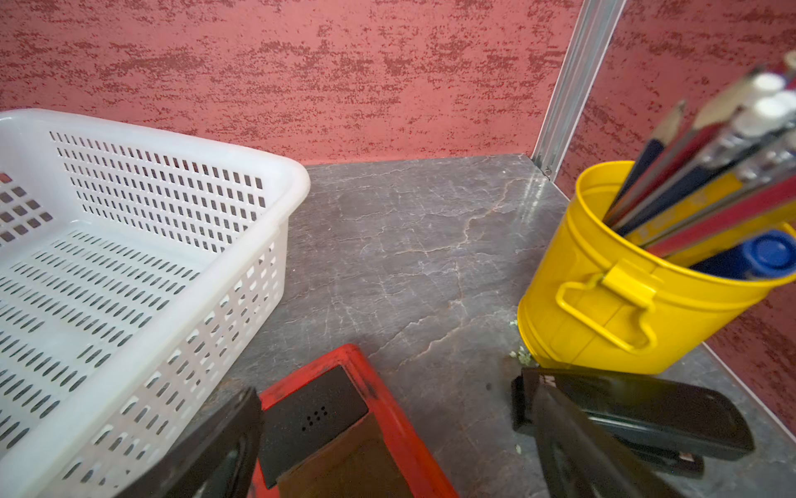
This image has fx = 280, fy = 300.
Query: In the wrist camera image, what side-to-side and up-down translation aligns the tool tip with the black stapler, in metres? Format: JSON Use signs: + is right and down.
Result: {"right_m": 0.142, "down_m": 0.049}
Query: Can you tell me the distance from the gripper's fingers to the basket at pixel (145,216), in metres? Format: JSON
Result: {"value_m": 0.318}
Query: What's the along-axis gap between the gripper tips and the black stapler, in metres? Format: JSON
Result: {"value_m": 0.026}
